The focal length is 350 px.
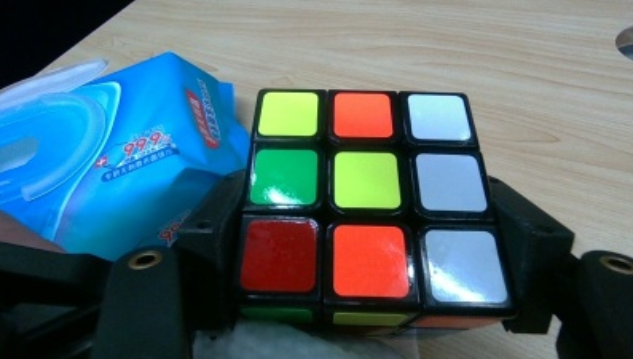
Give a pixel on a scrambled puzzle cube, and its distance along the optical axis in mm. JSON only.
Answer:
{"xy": [367, 185], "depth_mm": 80}

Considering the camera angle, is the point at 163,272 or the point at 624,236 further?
the point at 624,236

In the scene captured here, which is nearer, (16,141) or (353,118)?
(353,118)

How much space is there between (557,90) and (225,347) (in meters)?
0.245

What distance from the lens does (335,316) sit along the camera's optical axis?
0.072m

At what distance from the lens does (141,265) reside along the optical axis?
2.60 inches

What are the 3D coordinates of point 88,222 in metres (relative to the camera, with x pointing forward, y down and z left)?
(0.165, 0.021, 0.109)

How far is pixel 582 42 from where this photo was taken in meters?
0.239

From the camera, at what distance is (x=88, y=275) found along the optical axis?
2.85 inches

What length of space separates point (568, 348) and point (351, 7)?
0.335 m

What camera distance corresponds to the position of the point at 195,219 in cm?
7.2

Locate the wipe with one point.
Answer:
[303, 348]

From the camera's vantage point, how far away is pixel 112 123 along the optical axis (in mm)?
190

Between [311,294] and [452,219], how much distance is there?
35mm

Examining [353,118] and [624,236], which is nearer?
[353,118]

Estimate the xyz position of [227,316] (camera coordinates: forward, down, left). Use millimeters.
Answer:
(74, 29, 19)

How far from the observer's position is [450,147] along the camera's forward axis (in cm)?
8.4

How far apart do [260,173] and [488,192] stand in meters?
0.053

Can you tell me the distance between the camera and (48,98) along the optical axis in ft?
0.700
